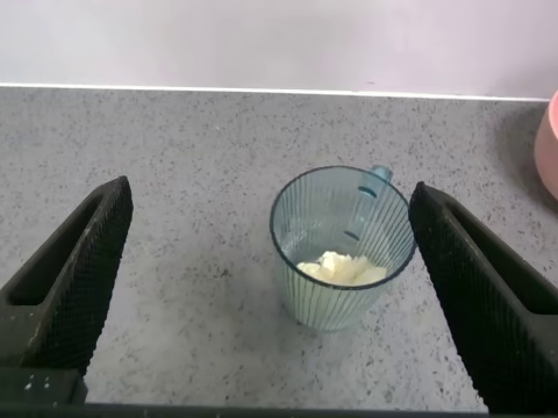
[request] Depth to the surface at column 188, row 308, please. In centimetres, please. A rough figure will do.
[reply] 30
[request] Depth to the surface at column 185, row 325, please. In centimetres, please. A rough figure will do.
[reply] 30
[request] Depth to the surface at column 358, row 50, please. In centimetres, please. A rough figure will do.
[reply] 40
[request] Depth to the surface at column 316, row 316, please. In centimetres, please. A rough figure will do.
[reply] 26
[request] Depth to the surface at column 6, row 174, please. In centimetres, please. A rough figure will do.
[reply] 38
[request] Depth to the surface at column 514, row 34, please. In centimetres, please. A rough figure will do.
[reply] 38
